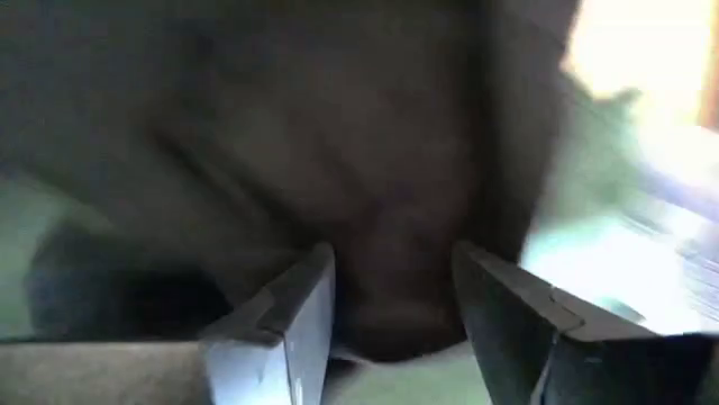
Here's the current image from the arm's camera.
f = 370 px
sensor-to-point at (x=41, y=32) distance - 97 millimetres.
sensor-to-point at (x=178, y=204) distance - 111 millimetres.
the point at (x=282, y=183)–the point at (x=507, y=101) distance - 77 millimetres.
